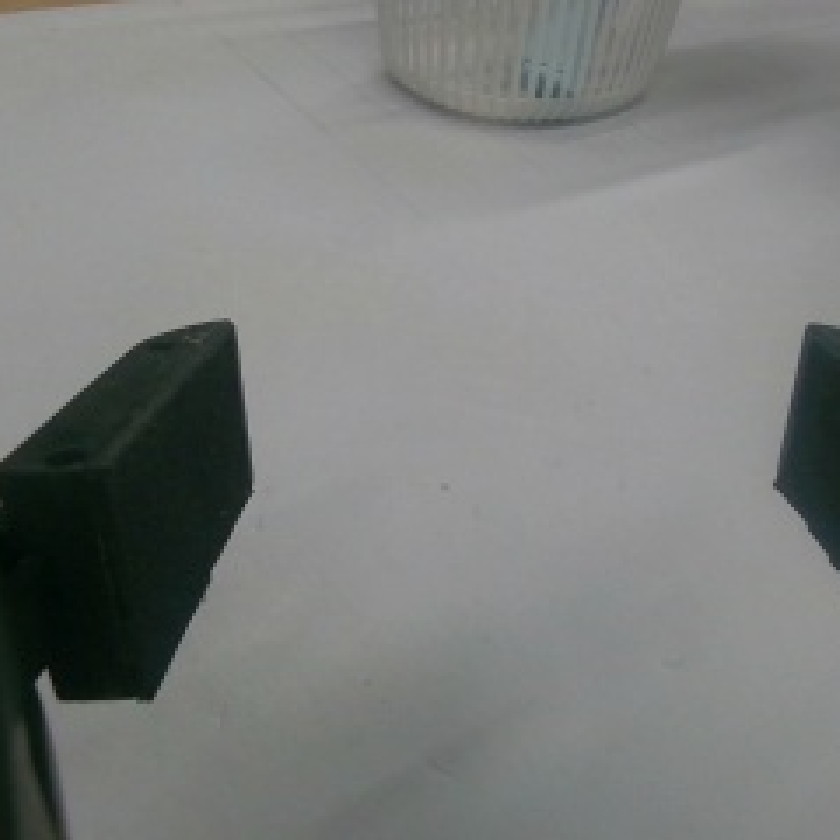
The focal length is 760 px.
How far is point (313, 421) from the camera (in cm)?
18.4
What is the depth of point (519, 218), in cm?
26.0
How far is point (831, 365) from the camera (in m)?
0.10
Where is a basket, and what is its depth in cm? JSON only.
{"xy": [526, 57], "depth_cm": 28.5}
